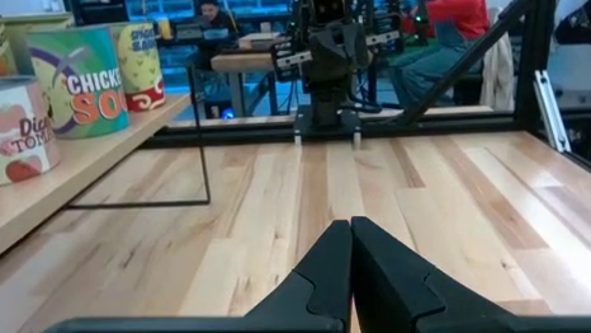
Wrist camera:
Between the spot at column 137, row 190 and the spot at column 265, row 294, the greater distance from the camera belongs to the spot at column 137, row 190.
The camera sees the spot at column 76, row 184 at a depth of 26.8 centimetres.
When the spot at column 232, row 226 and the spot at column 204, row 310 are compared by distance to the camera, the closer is the spot at column 204, row 310.
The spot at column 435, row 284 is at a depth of 6.7 centimetres.
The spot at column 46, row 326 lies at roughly 35.7 centimetres from the camera.
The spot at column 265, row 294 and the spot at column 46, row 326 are 18.9 centimetres apart.
